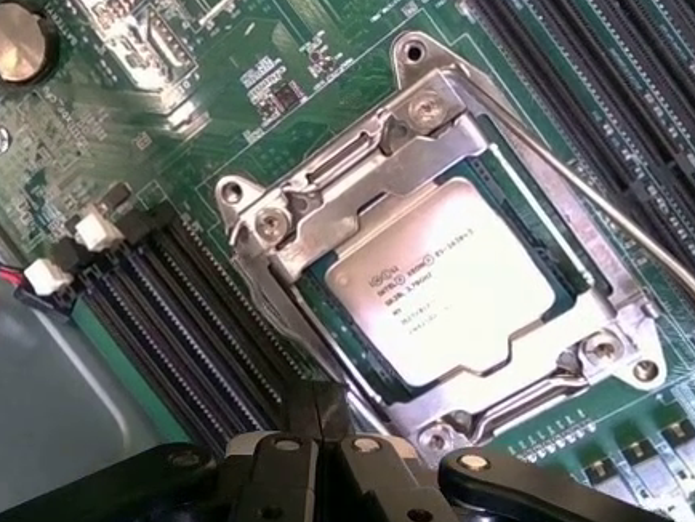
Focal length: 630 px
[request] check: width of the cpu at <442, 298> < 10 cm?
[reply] Yes
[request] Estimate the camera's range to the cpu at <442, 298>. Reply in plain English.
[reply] From where the picture was taken, the cpu at <442, 298> is about 14.8 cm away.
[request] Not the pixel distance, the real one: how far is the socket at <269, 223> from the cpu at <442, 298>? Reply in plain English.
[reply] The segment joining the socket at <269, 223> and the cpu at <442, 298> has a length of 4.5 cm.
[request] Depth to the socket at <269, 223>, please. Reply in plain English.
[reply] Relative to the camera, the socket at <269, 223> sits at a depth of 15.7 cm.
